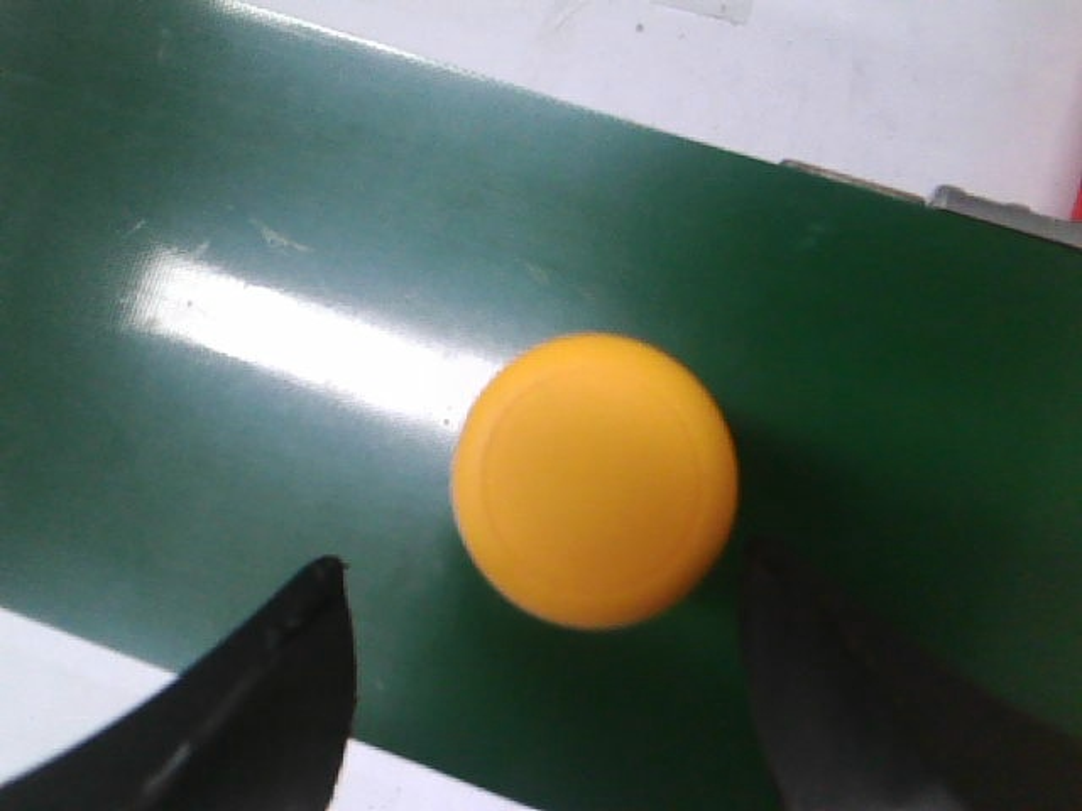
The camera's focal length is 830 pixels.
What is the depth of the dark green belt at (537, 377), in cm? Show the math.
True span ≈ 14.4 cm
Opposite edges: (426, 765), (612, 120)
Span in pixels = sqrt((612 - 426)^2 + (765 - 120)^2) = 671 px
Distance = focal length * true span / span in pixels = 830 * 14.4 / 671 = 17.8 cm
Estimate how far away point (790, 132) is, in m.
0.252
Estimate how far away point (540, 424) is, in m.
0.113
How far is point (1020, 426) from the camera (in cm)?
17.4
